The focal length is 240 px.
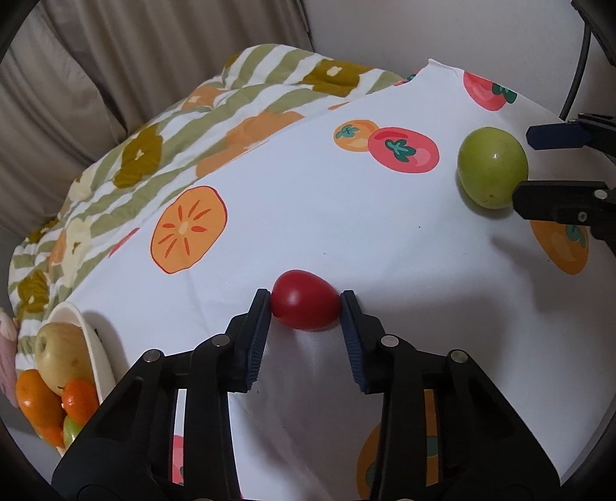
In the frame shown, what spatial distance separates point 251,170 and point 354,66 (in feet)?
2.02

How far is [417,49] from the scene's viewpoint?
0.55 meters

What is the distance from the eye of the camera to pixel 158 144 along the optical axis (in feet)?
1.92

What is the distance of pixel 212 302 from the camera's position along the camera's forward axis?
14.2cm

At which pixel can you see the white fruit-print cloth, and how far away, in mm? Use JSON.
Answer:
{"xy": [308, 216], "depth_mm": 160}

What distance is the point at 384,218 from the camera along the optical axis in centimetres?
14.7

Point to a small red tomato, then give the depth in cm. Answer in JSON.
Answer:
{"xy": [304, 302], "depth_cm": 10.7}

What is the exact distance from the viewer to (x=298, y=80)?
26.40 inches

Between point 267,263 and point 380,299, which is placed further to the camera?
point 267,263

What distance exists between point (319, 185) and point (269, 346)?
0.12 meters

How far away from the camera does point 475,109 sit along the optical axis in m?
0.18

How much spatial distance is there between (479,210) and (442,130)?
0.09 meters

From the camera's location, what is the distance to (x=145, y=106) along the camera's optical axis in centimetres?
80.8

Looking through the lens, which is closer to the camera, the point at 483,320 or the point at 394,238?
the point at 483,320

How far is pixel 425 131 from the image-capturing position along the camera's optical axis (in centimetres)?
18.2

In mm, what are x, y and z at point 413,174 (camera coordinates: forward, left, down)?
(160, -81, -46)

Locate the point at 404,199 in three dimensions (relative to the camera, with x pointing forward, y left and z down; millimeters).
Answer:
(151, -68, -25)

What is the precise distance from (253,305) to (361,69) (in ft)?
2.27

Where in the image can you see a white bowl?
(97, 343)

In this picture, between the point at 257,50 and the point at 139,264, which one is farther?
the point at 257,50
